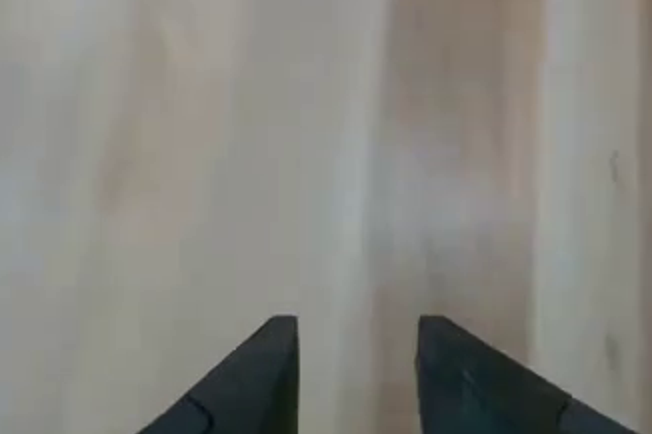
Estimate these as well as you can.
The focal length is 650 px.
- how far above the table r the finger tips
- roughly 1.7 in
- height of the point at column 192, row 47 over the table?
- roughly 0.0 in
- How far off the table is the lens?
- roughly 6.0 in
